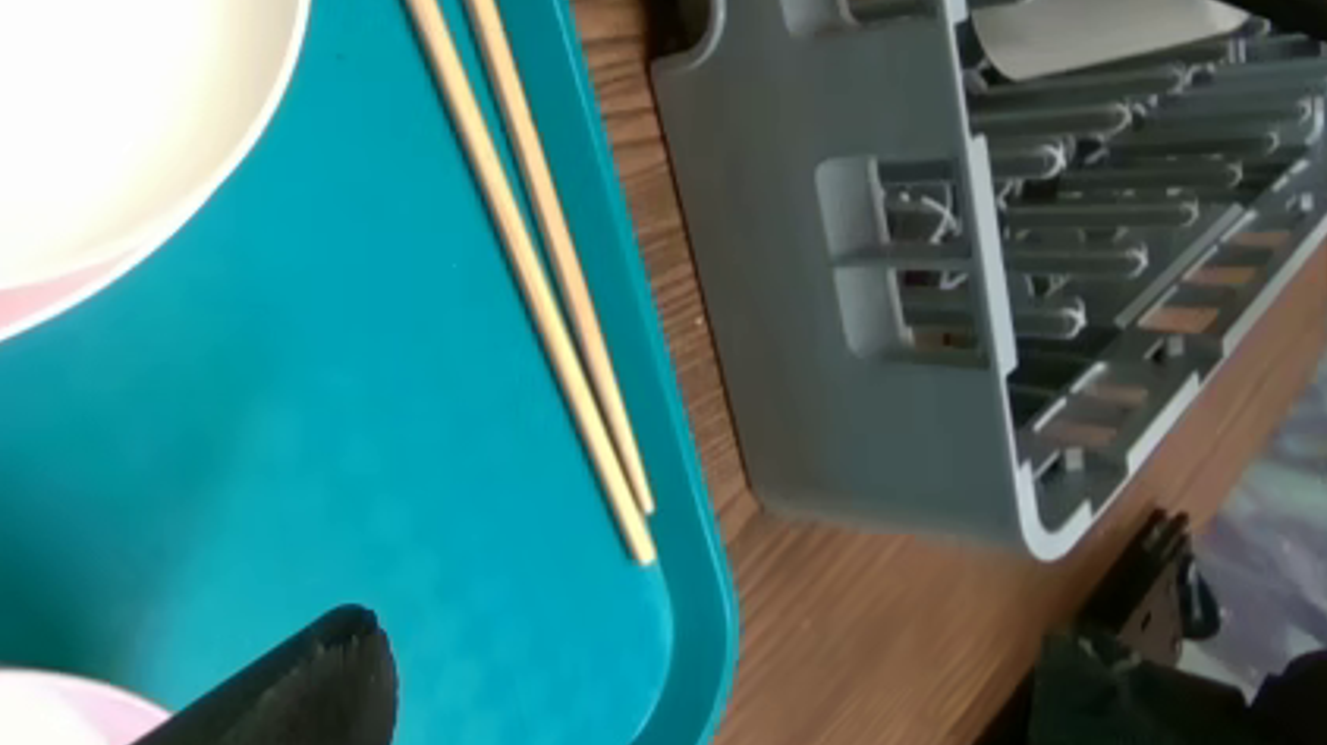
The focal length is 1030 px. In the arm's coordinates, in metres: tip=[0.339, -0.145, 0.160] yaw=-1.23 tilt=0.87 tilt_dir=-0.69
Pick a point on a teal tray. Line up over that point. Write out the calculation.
Teal tray: at (262, 447)
Spot straight below the gripper: (143, 425)
Offset right in the picture ~ 0.025 m
Offset up in the picture ~ -0.008 m
Picture right, in the arm's axes = (cos(yaw), sin(yaw)) = (cos(-1.23), sin(-1.23)) = (0.334, -0.942)
Picture up, in the arm's axes = (-sin(yaw), cos(yaw)) = (0.942, 0.334)
Move = offset right * picture right + offset up * picture up = 0.025 * (0.334, -0.942) + (-0.008) * (0.942, 0.334) = (0.001, -0.026) m
New position = tip + move = (0.339, -0.145) + (0.001, -0.026) = (0.340, -0.171) m
Distance to move = sqrt(0.001**2 + (-0.026)**2) = 0.026 m
Lined up already (within 0.02 m)? 0.026 >= 0.02, so no
